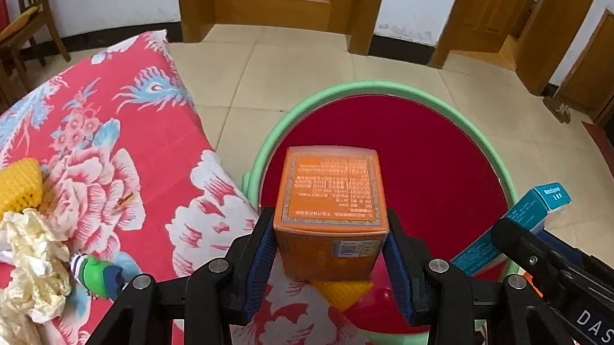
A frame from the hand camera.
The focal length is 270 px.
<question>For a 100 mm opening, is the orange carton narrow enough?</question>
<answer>Yes.</answer>
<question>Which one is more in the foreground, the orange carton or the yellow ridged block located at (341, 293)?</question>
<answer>The orange carton.</answer>
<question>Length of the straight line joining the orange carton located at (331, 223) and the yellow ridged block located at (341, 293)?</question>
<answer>61 mm.</answer>
